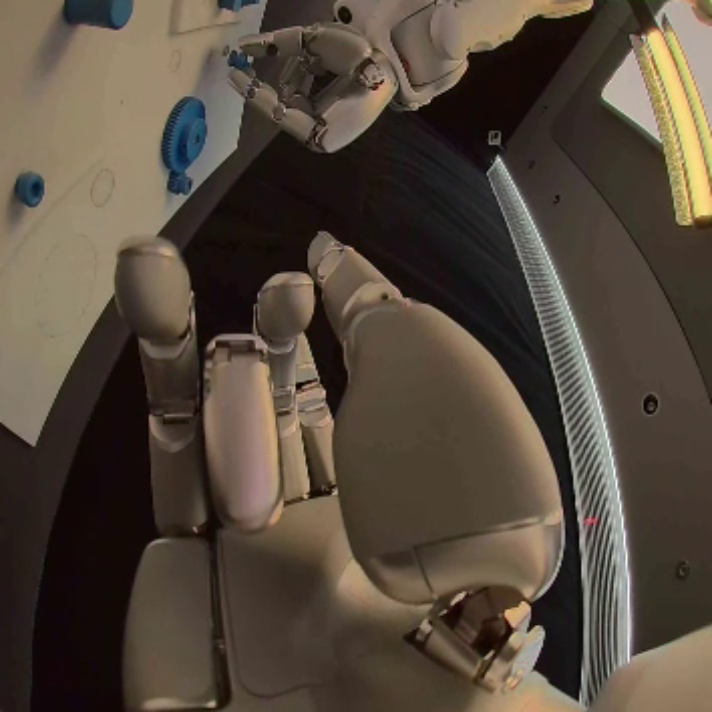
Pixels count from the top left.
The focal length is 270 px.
Query: Depth of pixel x=499, y=326 from the viewer in metres? Round it. Number only.
Result: 1.5
Query: How far apart are pixel x=371, y=240 and pixel x=499, y=326 in real space, point to point in metres? Round it. Number only.
Result: 0.9
Query: Who's closer to the camera, pixel x=501, y=206 or pixel x=548, y=367?
Result: pixel x=548, y=367
Query: Can you measure pixel x=204, y=137 to pixel x=495, y=178 in metres? Round it. Number only.
Result: 3.3
Query: In terms of distance to the camera, which is greater: pixel x=495, y=178 or pixel x=218, y=141?
Result: pixel x=495, y=178
Query: pixel x=371, y=240 further than 2.3 m from cam
Result: no
Query: How far off is pixel x=204, y=137 from whoever took this picture in metres? Round it. Number only.
Result: 0.2
